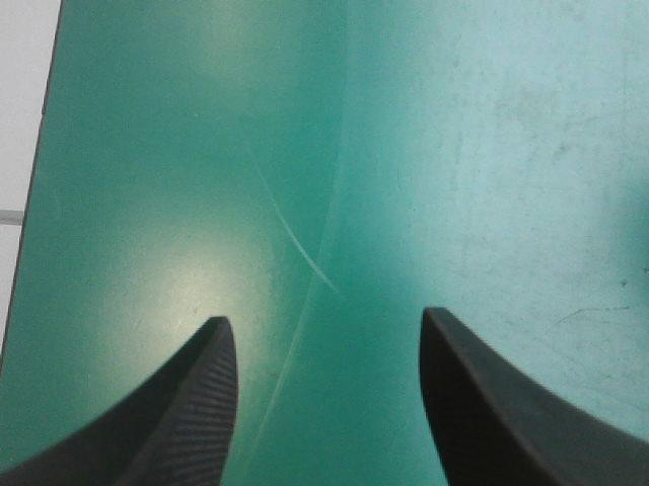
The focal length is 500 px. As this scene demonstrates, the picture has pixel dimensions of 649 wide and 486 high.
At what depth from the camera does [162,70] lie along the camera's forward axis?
32.9cm

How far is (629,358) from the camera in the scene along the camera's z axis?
0.269m

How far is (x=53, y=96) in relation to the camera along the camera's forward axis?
33.9 centimetres

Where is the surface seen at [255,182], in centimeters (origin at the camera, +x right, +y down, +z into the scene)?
(-4.1, -2.2, 31.1)

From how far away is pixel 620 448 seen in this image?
0.063 meters

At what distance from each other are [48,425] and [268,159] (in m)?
0.215

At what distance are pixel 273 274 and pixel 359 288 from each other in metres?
0.053

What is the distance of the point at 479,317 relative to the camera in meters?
0.283

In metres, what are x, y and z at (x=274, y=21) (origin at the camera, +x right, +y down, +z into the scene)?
(-0.029, -0.125, 0.320)

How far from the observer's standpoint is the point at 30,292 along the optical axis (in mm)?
326

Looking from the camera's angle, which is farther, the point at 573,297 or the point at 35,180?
the point at 35,180

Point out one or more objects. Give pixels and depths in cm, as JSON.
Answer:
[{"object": "thin pale scratch", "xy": [298, 245], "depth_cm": 30.3}]

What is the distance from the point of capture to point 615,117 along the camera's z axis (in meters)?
0.282

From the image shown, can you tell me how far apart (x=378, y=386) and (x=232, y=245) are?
0.120 m

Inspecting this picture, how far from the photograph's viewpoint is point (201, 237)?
31.3 cm

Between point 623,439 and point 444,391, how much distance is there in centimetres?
3.7
